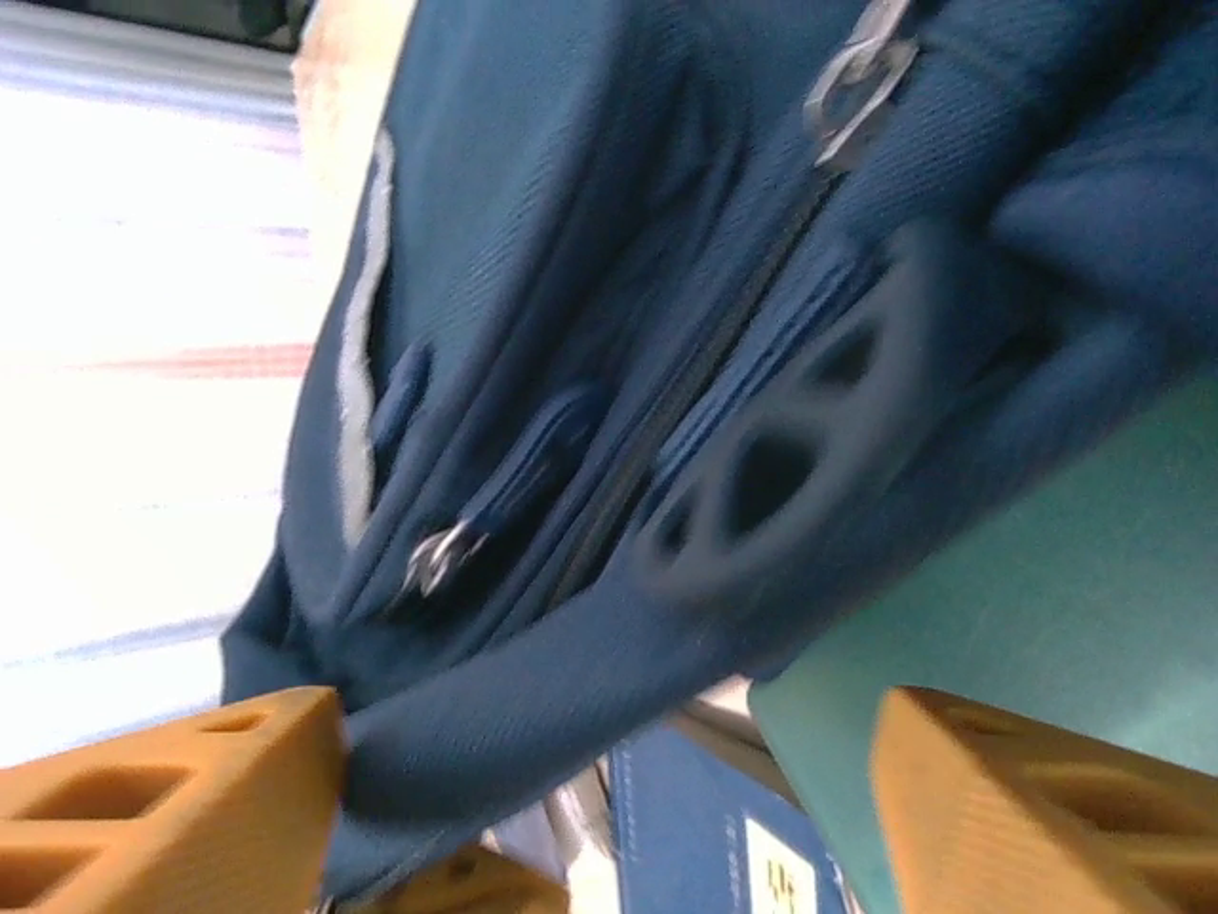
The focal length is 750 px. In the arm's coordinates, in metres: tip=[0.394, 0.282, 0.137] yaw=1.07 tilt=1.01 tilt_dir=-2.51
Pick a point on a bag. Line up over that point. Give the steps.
Bag: pixel (571, 381)
Going straight down, the gripper lands at: (610, 722)
Gap right in the image ≈ -0.032 m
Gap up in the image ≈ 0.042 m
Image right, in the arm's axes = (cos(yaw), sin(yaw)) = (cos(1.07), sin(1.07)) = (0.480, 0.877)
Image up, in the arm's axes = (-sin(yaw), cos(yaw)) = (-0.877, 0.480)
Move = gap right × image right + gap up × image up = -0.032 × (0.480, 0.877) + 0.042 × (-0.877, 0.480) = (-0.052, -0.008) m
Goal = tip + move = (0.394, 0.282) + (-0.052, -0.008) = (0.342, 0.274) m
Length of the move = √((-0.052)² + (-0.008)²) = 0.053 m
Lined up already (within 0.02 m)? 0.053 ≥ 0.02, so no
